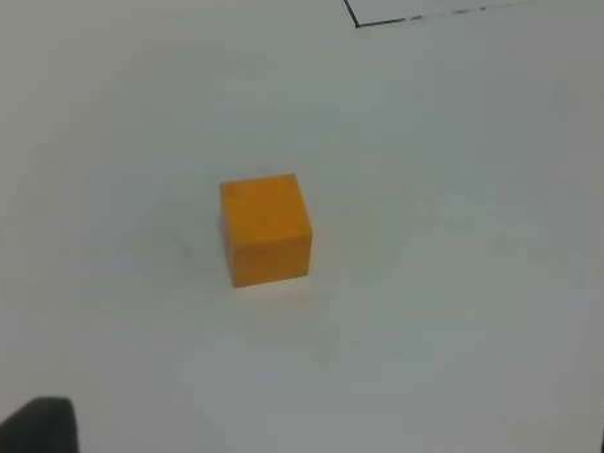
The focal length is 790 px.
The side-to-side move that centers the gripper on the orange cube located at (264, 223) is 3.2 centimeters left.
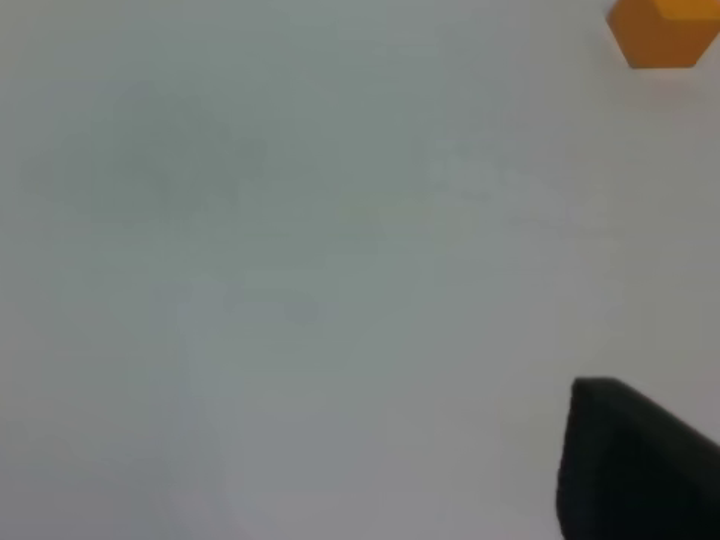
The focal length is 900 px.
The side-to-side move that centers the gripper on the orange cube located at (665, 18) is 21.3 centimeters right.
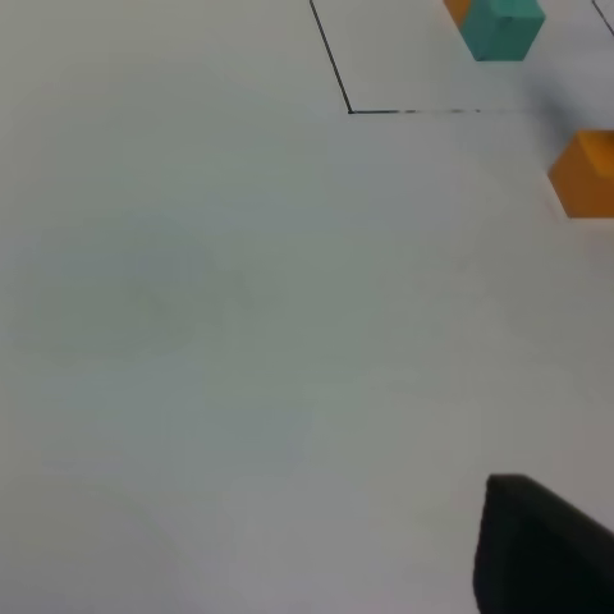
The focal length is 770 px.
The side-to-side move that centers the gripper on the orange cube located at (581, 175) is 22.6 centimeters right.
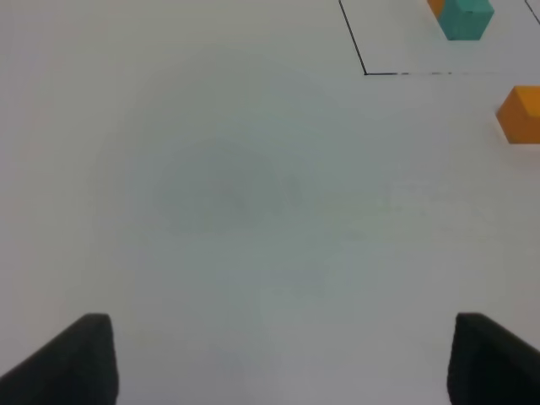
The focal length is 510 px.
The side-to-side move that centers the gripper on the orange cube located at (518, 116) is 22.6 centimeters right.
